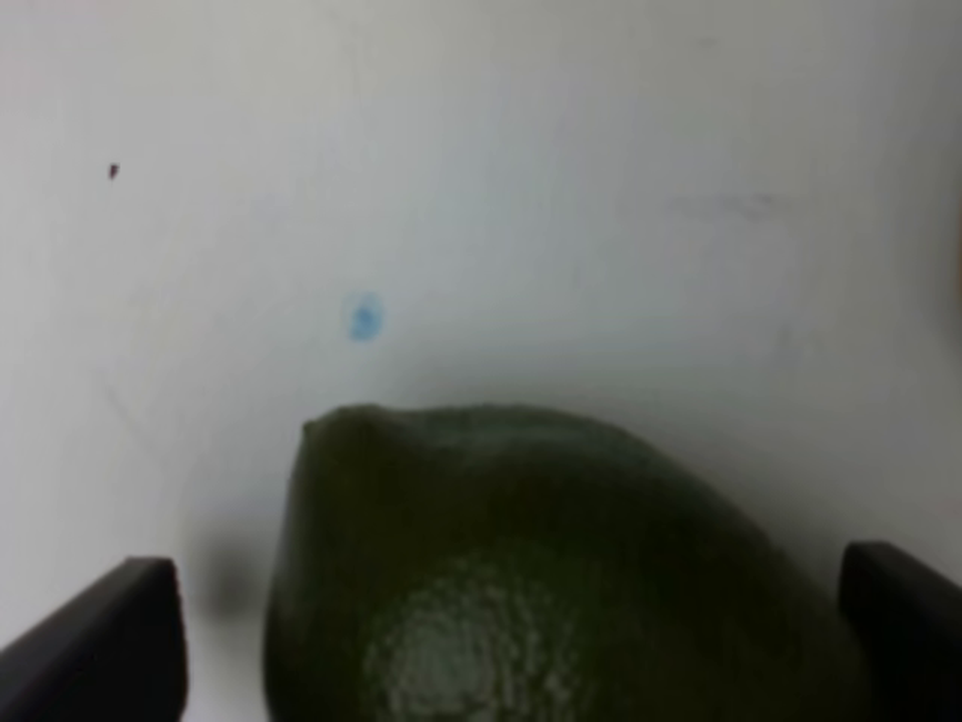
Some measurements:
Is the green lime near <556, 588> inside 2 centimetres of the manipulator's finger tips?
No
